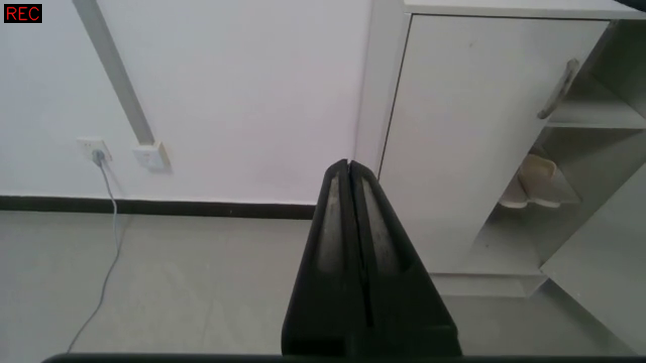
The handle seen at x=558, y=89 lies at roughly 18.4 inches from the camera.
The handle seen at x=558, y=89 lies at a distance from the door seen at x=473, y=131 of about 4.8 inches.
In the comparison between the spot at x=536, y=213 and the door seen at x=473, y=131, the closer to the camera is the door seen at x=473, y=131.
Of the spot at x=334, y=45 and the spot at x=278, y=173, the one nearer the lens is the spot at x=334, y=45.
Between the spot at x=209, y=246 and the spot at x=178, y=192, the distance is 7.9 inches.
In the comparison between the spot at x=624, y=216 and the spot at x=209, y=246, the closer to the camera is the spot at x=624, y=216.
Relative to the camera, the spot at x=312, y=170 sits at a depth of 38.9 inches.
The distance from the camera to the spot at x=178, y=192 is 41.8 inches.
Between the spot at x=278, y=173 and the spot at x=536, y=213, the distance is 29.3 inches.
